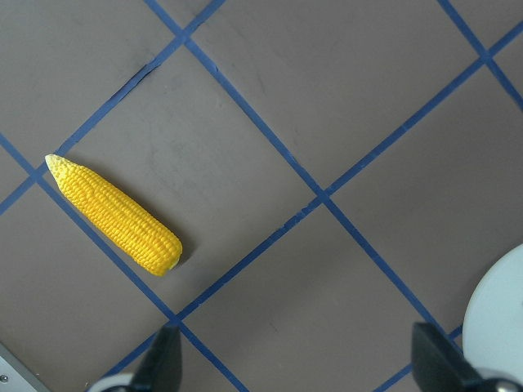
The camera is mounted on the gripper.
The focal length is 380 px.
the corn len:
0.185 m
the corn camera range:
0.403 m
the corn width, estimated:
0.046 m
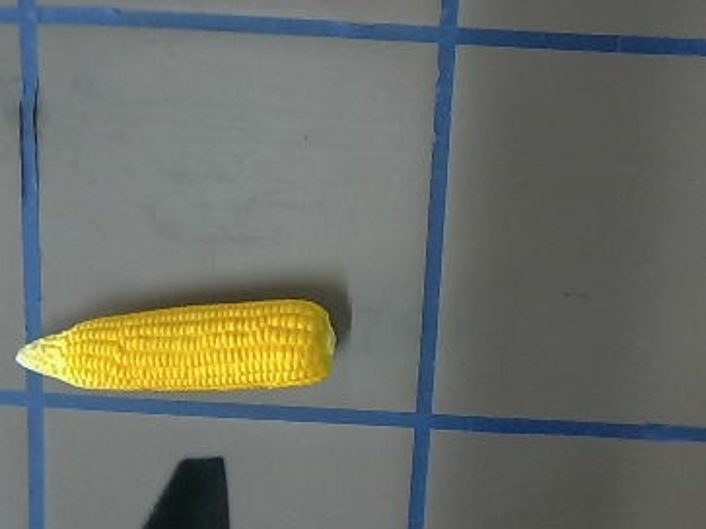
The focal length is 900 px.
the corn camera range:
0.496 m
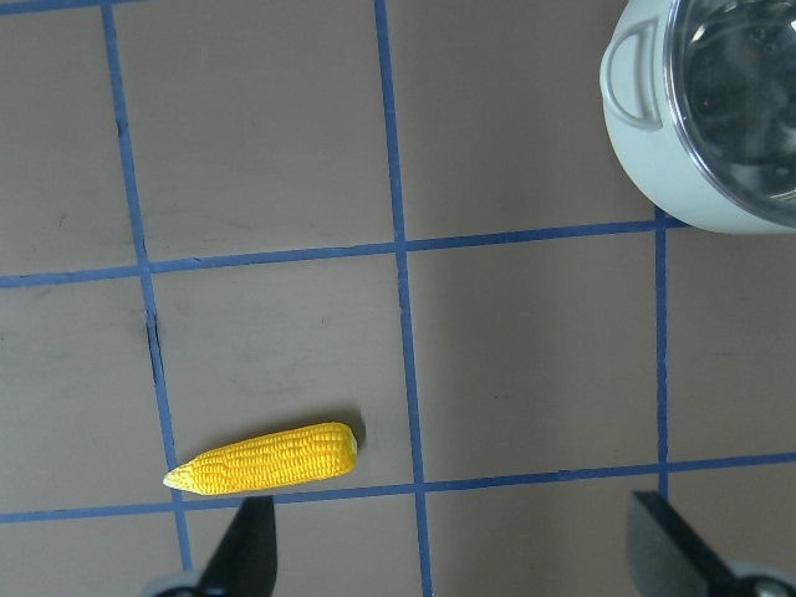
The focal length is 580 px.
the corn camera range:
0.510 m
